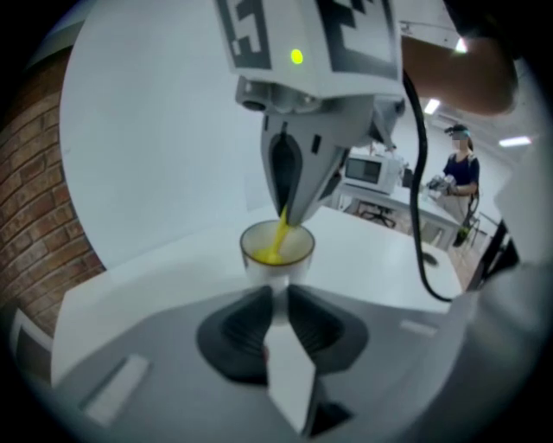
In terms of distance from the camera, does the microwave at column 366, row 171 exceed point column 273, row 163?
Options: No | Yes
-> Yes
